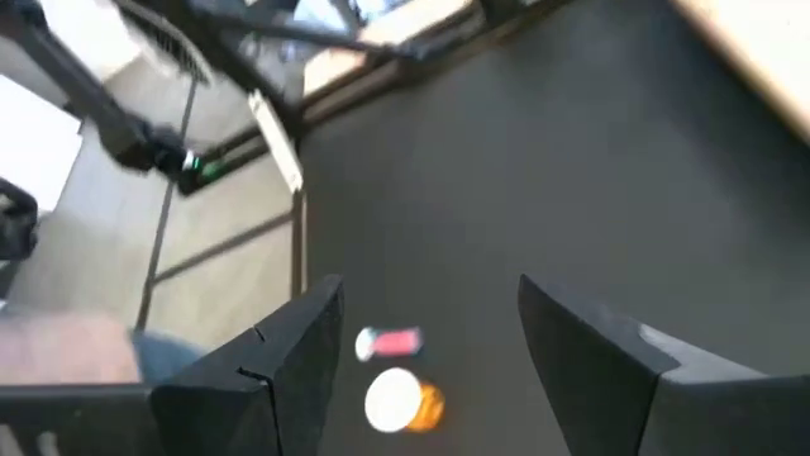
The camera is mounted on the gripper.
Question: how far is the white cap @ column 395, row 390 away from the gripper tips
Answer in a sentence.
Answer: The white cap @ column 395, row 390 is located 26.7 cm from the end effector's fingertips.

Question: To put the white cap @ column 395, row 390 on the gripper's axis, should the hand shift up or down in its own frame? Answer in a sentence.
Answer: In the gripper frame, the vertical direction toward the white cap @ column 395, row 390 is down.

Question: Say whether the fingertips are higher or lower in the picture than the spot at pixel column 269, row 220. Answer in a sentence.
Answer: The fingertips are lower in the picture.

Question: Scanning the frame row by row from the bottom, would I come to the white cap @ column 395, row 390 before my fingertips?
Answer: Yes.

